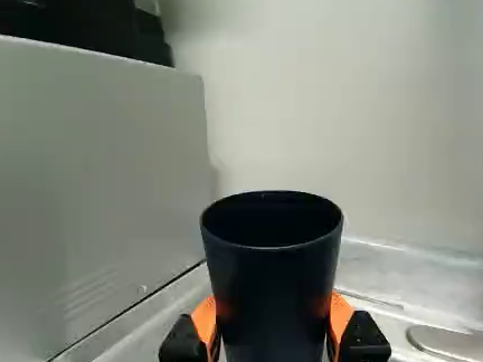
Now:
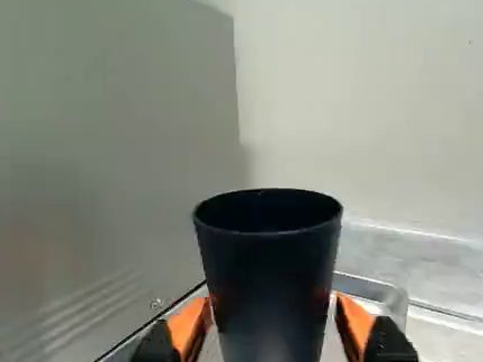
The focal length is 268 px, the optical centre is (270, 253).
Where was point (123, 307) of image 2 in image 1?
[118, 290]
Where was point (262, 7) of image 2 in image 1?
[227, 63]
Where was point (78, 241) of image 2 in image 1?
[89, 243]
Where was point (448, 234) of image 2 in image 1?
[365, 240]
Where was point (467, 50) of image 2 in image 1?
[371, 109]
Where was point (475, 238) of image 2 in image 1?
[383, 243]
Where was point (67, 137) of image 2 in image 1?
[84, 176]
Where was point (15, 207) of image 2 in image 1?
[52, 221]
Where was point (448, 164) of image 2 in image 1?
[362, 189]
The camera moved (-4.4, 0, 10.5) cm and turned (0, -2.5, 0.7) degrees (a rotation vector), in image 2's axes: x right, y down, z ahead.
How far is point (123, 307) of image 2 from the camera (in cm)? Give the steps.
In image 1: (118, 290)
Lens distortion: small
Without the rotation = (118, 290) rotated by (0, 2.5, -0.7) degrees = (134, 291)
Parallax in y = 291 − 307 = -16 px
Pixels from centre = 291 − 253 = 38 px
Depth = (focal length × move down − pixels from centre × move ahead) ÷ parallax = (268 × 0 − 38 × 10.5) ÷ (-16) = (0 − 399) ÷ (-16) = -399 ÷ (-16) = 24.9 cm
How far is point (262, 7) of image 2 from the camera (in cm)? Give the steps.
In image 1: (227, 63)
Lens distortion: small
Without the rotation = (227, 63) rotated by (0, 2.5, -0.7) degrees = (237, 65)
Parallax in y = 65 − 7 = 58 px
Pixels from centre = 65 − 253 = -188 px
Depth = (focal length × move down − pixels from centre × move ahead) ÷ parallax = (268 × 0 − (-188) × 10.5) ÷ 58 = (0 − (-1974)) ÷ 58 = 1974 ÷ 58 = 34.0 cm
